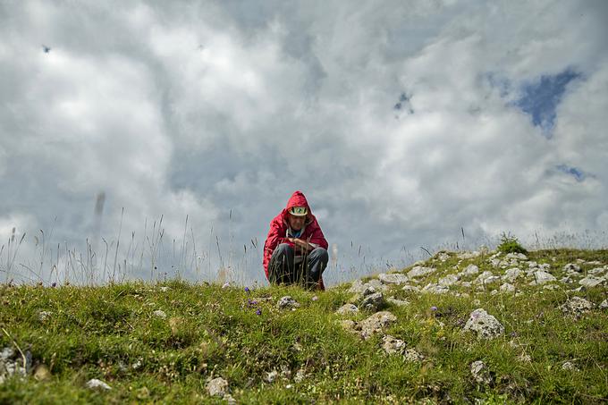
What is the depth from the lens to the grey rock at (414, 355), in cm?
535.9
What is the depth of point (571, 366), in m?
5.562
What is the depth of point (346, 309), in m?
6.922
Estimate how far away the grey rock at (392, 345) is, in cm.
558.2
